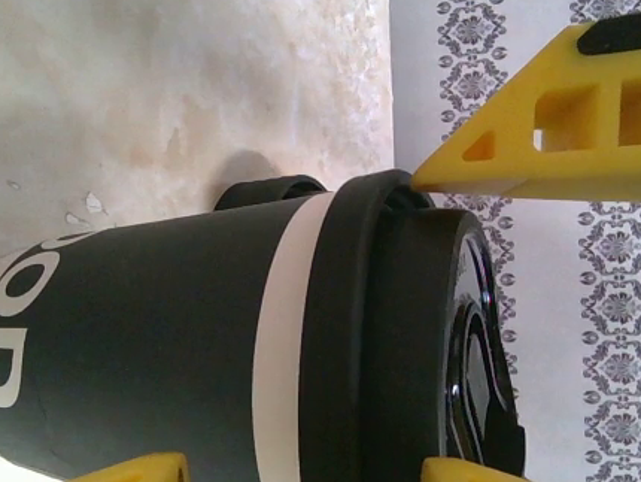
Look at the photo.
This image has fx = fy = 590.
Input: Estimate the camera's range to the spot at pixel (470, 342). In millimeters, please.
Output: 115
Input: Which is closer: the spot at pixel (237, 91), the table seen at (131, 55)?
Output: table seen at (131, 55)
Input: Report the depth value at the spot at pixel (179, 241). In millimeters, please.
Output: 126
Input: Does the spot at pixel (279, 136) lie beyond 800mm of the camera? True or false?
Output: False.
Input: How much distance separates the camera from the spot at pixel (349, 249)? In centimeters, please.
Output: 9.9
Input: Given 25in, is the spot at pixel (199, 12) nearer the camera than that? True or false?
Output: True.
